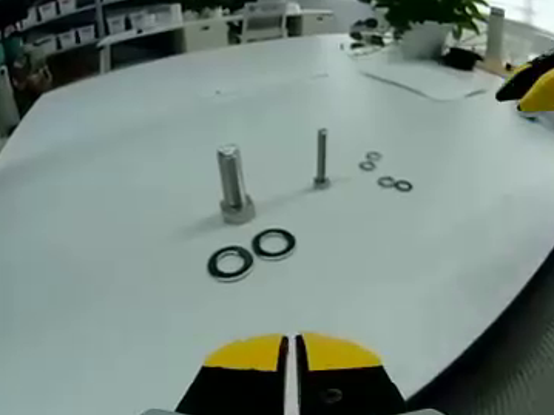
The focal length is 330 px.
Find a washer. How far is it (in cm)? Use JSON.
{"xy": [233, 250], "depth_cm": 26.4}
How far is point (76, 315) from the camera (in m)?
0.204
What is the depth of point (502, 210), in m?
0.287
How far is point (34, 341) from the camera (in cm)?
17.8
